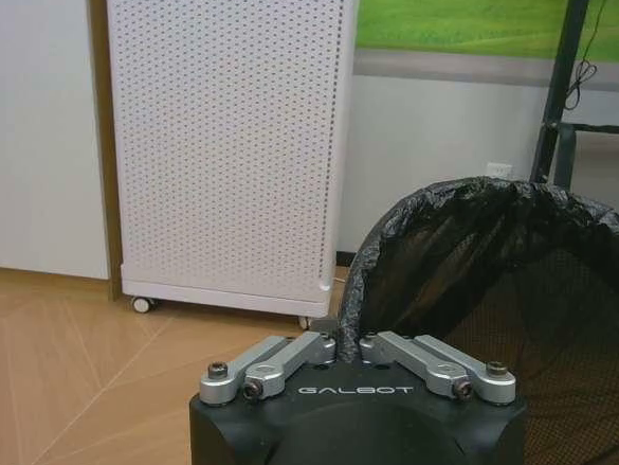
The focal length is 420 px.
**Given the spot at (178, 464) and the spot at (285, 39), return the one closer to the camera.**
The spot at (178, 464)

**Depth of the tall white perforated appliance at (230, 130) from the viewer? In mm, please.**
991 millimetres

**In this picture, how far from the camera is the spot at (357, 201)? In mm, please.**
1531 millimetres

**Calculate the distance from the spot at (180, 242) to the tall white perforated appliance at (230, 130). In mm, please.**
320 millimetres

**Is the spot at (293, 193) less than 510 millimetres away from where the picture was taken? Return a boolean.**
False

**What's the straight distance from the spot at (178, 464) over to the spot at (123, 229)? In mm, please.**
632 millimetres

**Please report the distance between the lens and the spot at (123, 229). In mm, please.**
1108 millimetres

